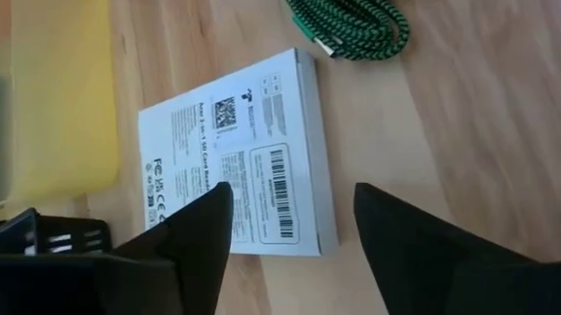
For the pack seen at (x=236, y=155), what's the left/right correction for the gripper?
=> 0.024 m to the left
How far forward must the end effector still travel before its fingertips draw even with the pack seen at (x=236, y=155)?
=> 0.038 m
